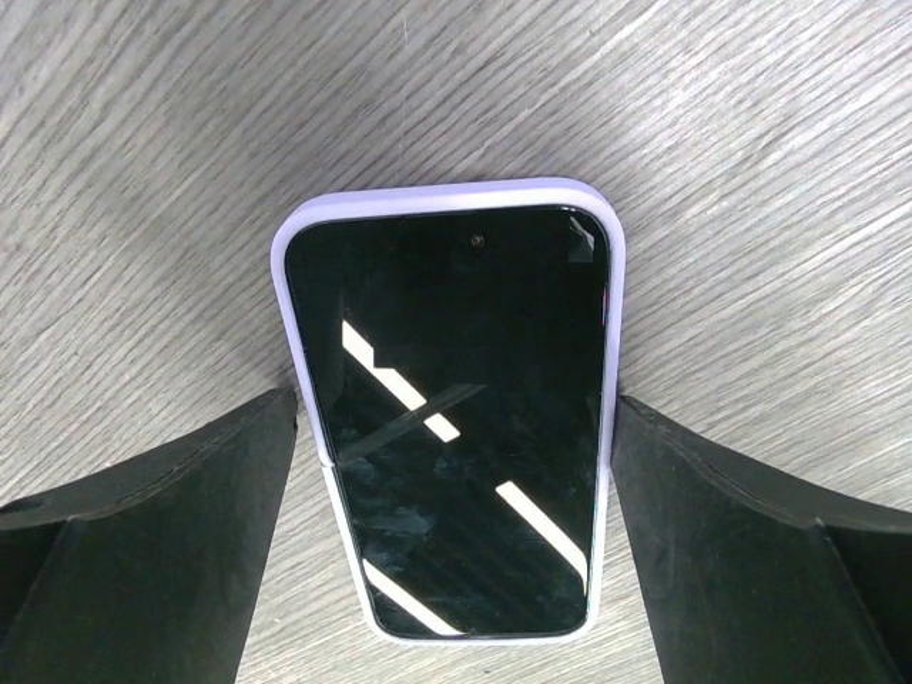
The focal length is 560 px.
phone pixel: <449, 413>
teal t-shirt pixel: teal t-shirt not found
